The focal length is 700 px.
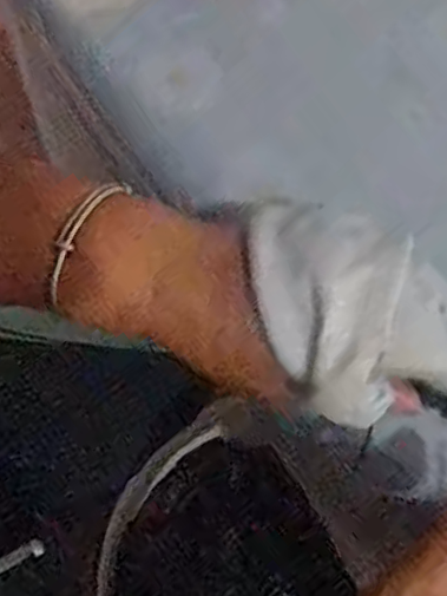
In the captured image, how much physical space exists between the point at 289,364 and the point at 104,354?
82 mm

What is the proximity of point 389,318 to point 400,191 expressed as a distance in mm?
128

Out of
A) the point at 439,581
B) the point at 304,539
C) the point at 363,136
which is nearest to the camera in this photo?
the point at 439,581

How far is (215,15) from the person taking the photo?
0.403m

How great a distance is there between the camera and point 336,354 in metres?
0.249

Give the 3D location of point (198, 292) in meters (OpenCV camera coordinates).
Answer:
(-0.010, -0.002, 0.279)

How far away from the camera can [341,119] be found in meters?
0.377

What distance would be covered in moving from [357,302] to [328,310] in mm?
12

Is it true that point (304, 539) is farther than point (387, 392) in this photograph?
Yes

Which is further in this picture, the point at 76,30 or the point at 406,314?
the point at 76,30

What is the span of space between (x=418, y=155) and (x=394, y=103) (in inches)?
1.40

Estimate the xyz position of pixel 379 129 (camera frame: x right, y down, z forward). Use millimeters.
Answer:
(84, -91, 377)

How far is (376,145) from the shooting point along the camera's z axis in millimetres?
372

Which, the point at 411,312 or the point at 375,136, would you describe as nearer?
the point at 411,312

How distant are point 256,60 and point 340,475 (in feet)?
0.743

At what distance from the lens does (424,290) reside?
0.875ft

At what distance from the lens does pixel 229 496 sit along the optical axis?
0.971 feet

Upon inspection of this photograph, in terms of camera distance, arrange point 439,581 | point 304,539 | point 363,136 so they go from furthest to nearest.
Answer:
point 363,136 → point 304,539 → point 439,581

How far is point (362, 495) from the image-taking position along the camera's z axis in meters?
0.295

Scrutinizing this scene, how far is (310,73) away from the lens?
1.264 ft

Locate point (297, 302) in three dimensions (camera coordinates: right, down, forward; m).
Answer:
(0.027, 0.002, 0.258)

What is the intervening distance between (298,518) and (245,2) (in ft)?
0.955

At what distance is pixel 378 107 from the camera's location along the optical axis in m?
0.381
